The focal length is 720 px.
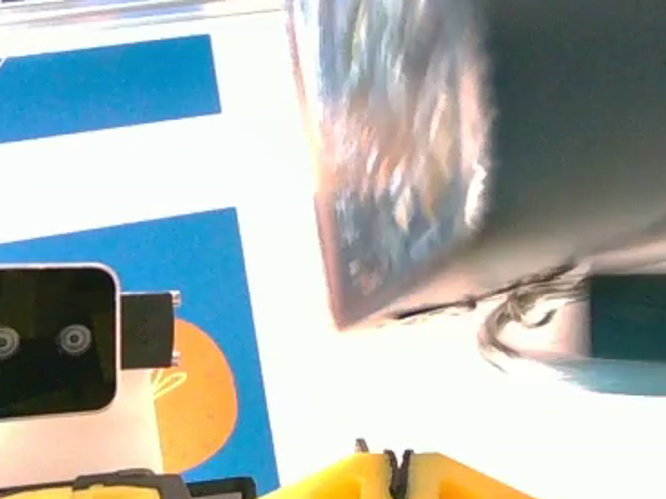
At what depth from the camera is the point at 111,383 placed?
208 mm

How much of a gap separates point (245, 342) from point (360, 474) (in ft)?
2.280

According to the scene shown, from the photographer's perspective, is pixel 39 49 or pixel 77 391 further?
pixel 39 49

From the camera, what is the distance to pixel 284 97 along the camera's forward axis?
81.0 cm

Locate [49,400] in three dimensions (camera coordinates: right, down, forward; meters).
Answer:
(-0.077, 0.041, 0.202)

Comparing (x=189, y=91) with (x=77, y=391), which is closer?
(x=77, y=391)

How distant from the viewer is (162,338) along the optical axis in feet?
0.710

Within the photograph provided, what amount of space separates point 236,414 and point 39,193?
0.317m

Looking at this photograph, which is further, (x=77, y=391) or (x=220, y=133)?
(x=220, y=133)

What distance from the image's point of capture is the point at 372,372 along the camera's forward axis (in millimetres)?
765

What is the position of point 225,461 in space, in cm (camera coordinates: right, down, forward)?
(-10.9, 21.9, 75.0)

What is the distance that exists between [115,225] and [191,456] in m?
0.256

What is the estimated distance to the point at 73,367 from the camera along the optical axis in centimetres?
20.4

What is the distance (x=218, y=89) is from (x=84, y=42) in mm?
156

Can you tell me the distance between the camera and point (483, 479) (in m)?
0.081

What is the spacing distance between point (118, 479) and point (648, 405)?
0.450ft

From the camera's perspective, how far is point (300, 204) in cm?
79.2

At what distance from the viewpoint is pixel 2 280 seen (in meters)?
0.198

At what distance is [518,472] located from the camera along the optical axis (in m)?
0.315

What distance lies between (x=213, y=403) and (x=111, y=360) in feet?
1.869

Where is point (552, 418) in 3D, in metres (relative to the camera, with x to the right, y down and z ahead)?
(0.082, 0.063, 0.260)
